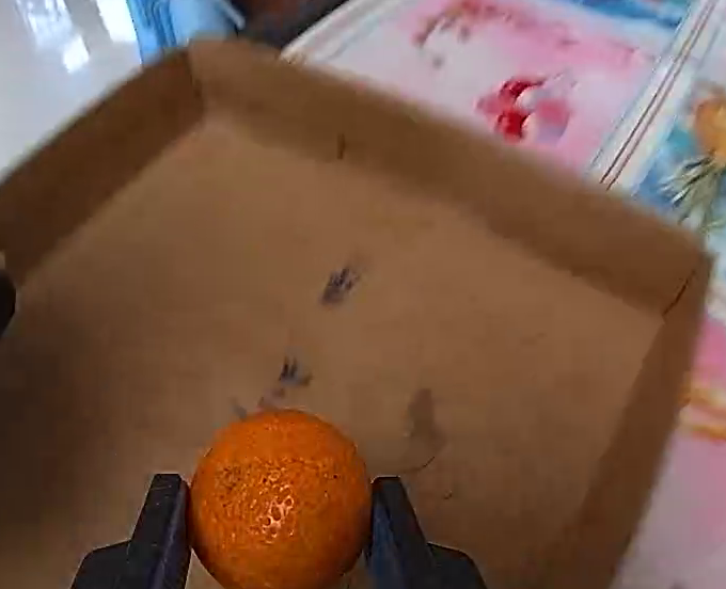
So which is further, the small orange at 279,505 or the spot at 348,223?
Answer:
the spot at 348,223
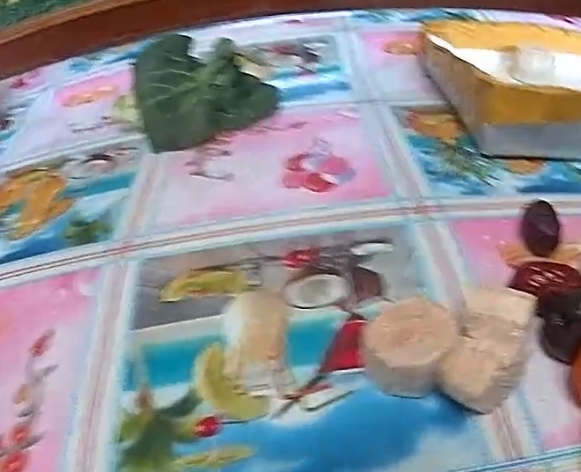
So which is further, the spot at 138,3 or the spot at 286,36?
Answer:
the spot at 138,3
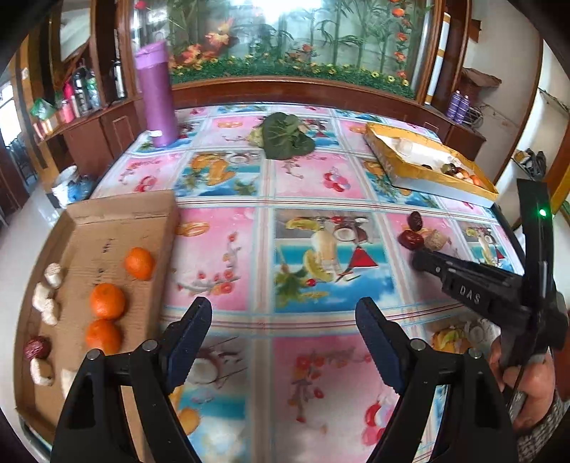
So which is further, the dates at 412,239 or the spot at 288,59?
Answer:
the spot at 288,59
